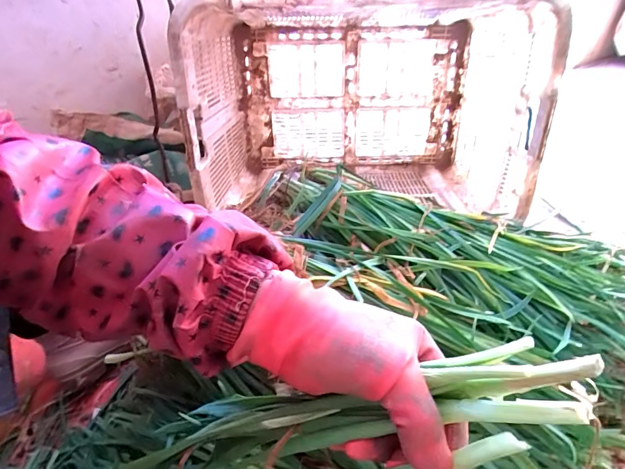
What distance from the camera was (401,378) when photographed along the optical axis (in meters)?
0.200

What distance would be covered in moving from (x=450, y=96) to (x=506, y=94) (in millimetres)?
195

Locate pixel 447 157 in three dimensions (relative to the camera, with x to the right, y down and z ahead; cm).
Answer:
(36.2, -20.6, 104.1)

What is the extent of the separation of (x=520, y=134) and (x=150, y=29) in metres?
0.762

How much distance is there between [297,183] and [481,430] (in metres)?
0.385

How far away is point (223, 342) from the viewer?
242 millimetres

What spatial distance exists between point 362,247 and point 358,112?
0.593 metres

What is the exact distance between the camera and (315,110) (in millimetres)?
998

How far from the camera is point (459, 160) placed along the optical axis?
3.321 ft

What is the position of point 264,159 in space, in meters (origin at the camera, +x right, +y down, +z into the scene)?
(-0.128, -0.200, 1.050)

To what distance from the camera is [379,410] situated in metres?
0.228

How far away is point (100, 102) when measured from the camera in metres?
0.855

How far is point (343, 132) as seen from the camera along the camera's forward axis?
3.373 feet

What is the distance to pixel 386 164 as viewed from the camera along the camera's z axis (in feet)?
3.510

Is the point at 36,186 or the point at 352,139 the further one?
the point at 352,139

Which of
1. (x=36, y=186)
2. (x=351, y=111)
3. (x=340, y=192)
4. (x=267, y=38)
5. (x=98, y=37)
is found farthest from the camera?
(x=351, y=111)

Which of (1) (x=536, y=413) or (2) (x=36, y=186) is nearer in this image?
(1) (x=536, y=413)

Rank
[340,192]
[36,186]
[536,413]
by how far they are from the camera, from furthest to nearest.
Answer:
[340,192], [36,186], [536,413]

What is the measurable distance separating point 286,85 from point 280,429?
908 millimetres

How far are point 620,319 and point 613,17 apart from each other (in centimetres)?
181.5

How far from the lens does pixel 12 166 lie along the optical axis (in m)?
0.218

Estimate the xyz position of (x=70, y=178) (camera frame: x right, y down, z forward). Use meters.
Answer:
(-0.153, -0.036, 0.253)

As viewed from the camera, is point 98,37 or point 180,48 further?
point 98,37
